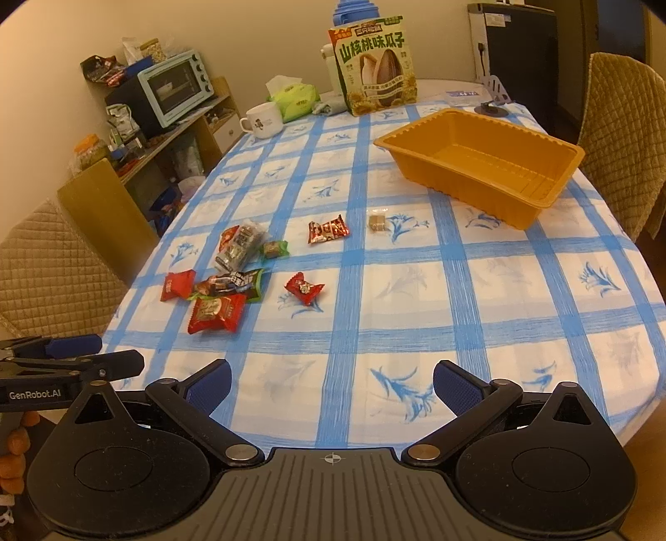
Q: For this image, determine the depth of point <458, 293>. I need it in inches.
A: about 12.0 inches
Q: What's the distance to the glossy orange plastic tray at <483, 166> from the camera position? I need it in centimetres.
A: about 43.8 centimetres
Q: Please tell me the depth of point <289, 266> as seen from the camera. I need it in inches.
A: about 15.4 inches
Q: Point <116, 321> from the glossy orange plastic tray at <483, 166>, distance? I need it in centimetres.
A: about 64.8 centimetres
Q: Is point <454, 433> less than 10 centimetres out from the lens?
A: yes
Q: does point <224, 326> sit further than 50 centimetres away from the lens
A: no
